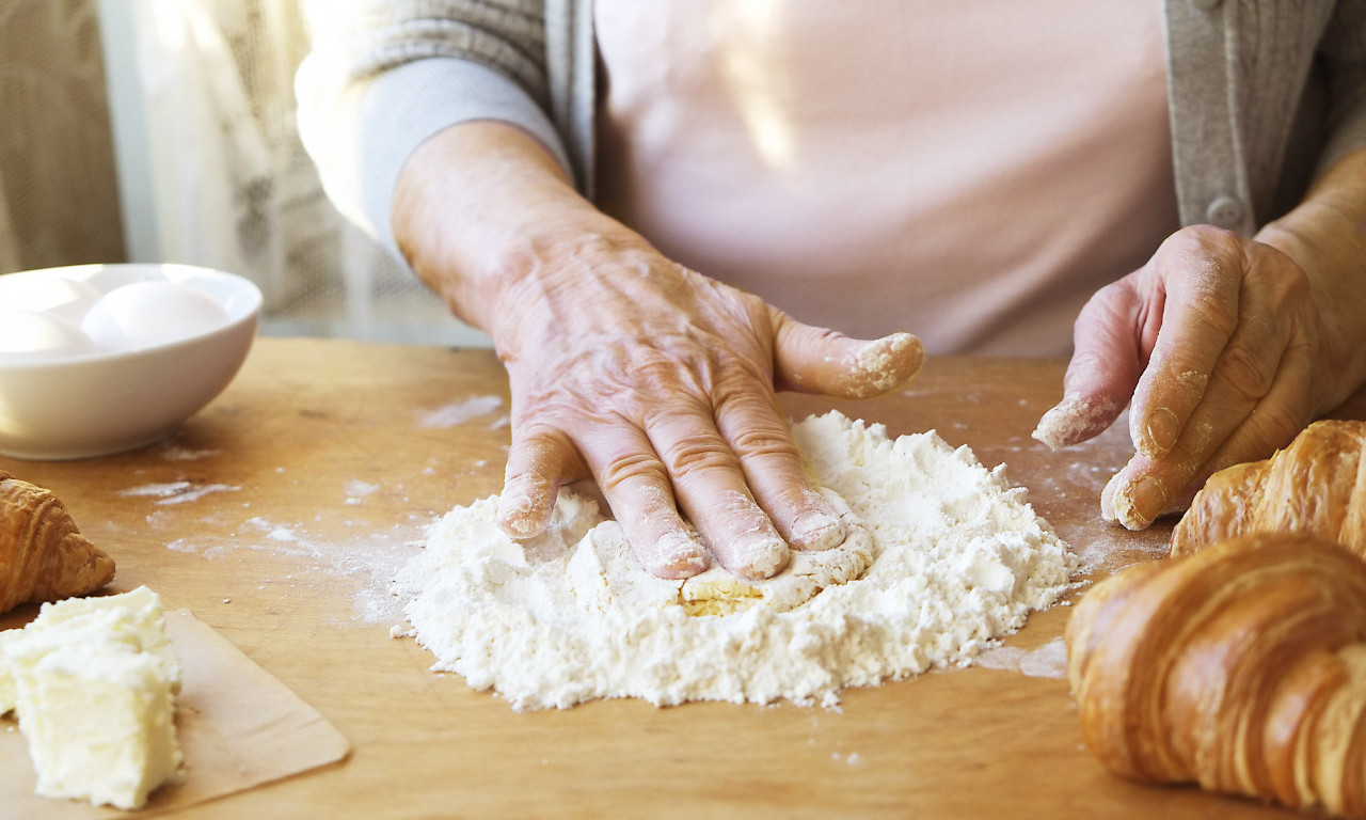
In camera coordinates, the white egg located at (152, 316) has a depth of 27.0 inches.
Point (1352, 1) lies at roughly 30.1 inches from the camera.
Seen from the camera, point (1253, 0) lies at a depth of 28.9 inches.
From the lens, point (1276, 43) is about 29.4 inches away.
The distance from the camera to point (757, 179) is 31.7 inches.
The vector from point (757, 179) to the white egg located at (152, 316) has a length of 11.3 inches.
